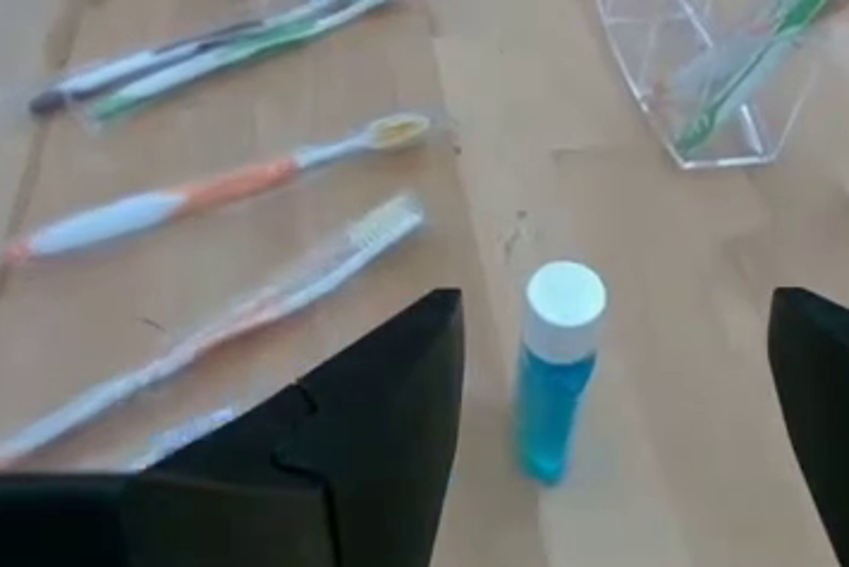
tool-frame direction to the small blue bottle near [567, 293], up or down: down
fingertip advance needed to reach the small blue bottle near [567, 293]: 96 mm
